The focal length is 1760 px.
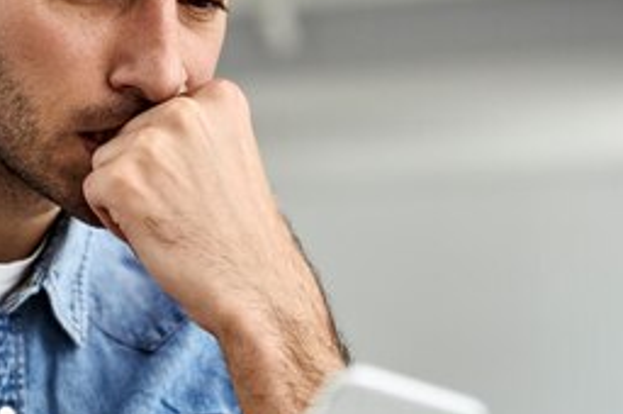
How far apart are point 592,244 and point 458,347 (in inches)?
36.9

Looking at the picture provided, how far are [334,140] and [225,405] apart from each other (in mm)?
7249

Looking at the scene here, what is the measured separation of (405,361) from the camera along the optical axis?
10.0 meters

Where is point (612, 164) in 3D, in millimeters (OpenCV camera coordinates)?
(1649, -231, 9840)

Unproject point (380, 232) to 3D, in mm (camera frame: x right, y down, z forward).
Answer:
(398, 148, 10190)

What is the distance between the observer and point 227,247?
119 centimetres

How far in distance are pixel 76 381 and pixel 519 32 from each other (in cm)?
557

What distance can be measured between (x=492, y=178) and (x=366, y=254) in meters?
0.84

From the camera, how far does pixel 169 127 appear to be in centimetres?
122

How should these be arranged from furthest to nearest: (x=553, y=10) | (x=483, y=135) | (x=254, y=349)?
(x=483, y=135), (x=553, y=10), (x=254, y=349)

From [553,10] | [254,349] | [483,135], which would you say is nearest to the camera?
[254,349]

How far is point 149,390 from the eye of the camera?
4.41ft

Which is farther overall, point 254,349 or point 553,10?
point 553,10

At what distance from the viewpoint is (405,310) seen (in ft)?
33.3

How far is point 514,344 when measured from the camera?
32.7 feet

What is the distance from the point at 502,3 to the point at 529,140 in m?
2.17

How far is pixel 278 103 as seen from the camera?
7.37 meters

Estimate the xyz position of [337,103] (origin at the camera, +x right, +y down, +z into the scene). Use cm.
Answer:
(11, -43, 741)

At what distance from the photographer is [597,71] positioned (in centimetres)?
713

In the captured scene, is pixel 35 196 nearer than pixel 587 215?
Yes

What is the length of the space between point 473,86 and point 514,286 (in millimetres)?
2880

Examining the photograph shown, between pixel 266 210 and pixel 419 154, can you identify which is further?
pixel 419 154

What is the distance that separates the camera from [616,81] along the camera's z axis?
7356 mm
